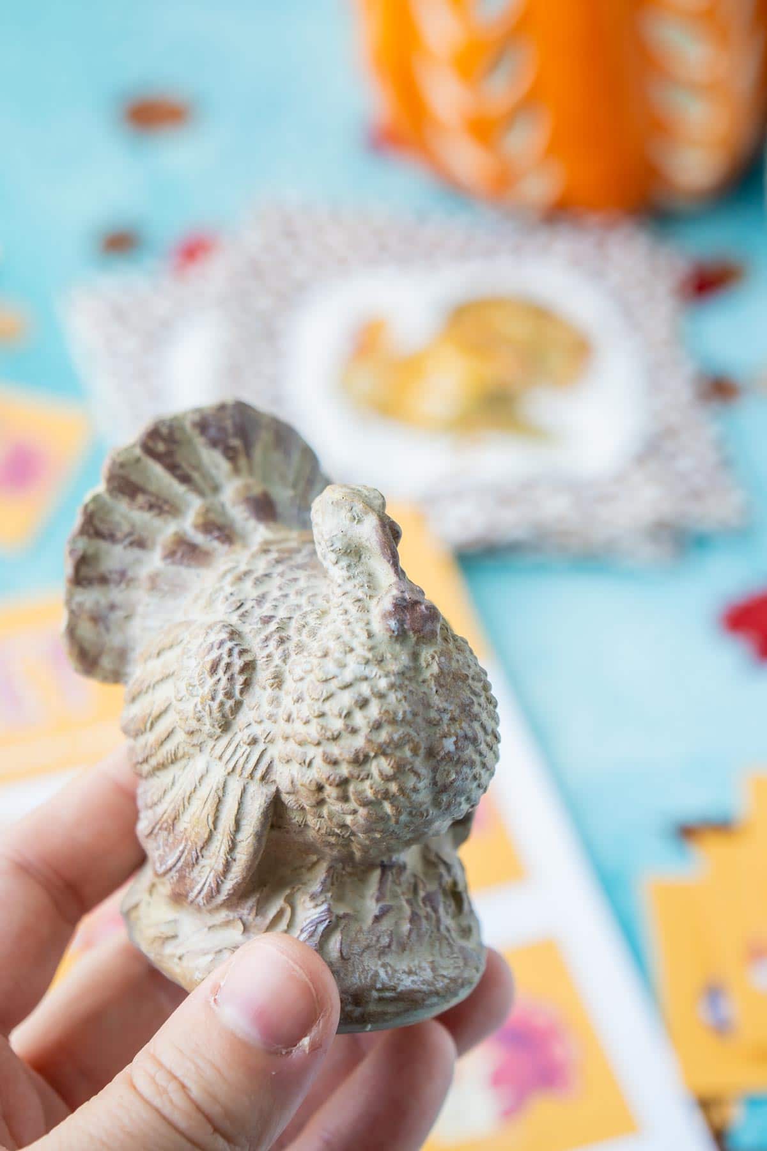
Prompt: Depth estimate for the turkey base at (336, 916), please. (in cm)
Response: Roughly 26.1 cm

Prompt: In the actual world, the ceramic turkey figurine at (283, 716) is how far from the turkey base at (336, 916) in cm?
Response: Roughly 3.1 cm

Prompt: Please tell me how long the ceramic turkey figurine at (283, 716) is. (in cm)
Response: Roughly 9.5 cm

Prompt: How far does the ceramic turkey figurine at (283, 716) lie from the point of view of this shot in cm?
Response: Roughly 25.5 cm

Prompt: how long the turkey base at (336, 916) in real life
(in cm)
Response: Roughly 5.2 cm

